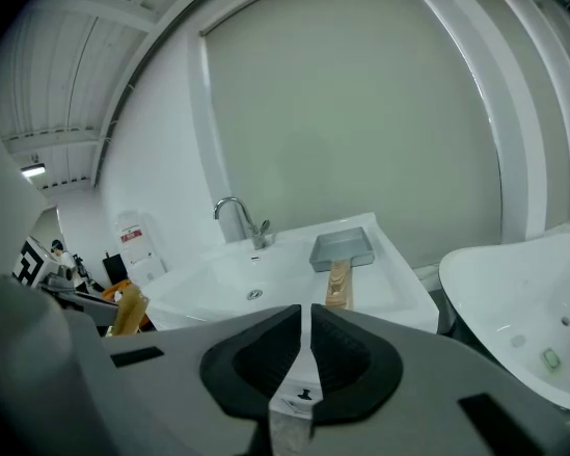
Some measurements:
* **the pan @ x=342, y=249 depth from viewpoint (centimeters):** 47
* **depth to pixel x=385, y=91 (centimeters):** 52
* **depth of pixel x=189, y=298 (centimeters):** 62
* **closest to lens, pixel x=174, y=247 or pixel x=299, y=255:** pixel x=299, y=255
* **line length pixel x=185, y=175 to the pan @ x=342, y=249 (centimeters):** 99
